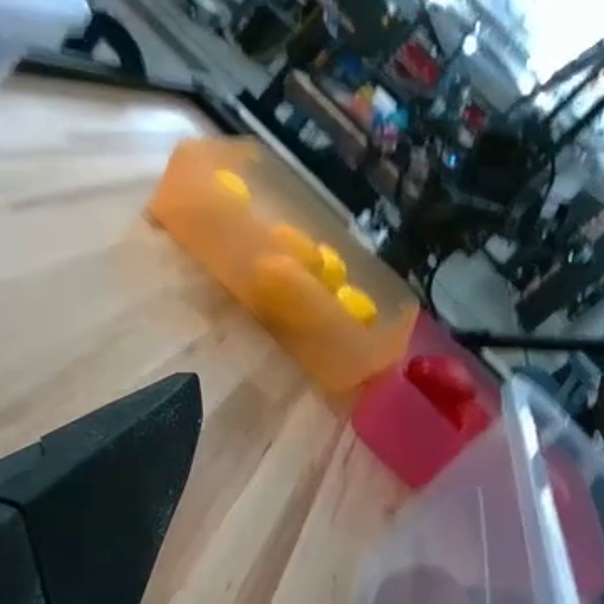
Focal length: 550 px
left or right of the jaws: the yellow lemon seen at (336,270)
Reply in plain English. To line up with the yellow lemon seen at (336,270), the gripper must shift left.
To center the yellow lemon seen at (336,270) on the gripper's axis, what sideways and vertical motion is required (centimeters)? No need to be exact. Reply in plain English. In the gripper's frame, pointing the fingers straight at the yellow lemon seen at (336,270) calls for a shift of 3 centimeters to the left and 10 centimeters down.
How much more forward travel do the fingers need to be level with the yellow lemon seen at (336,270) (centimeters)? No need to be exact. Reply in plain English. Along the gripper's pointing direction, the yellow lemon seen at (336,270) lies ahead of the fingertips by 43 centimeters.
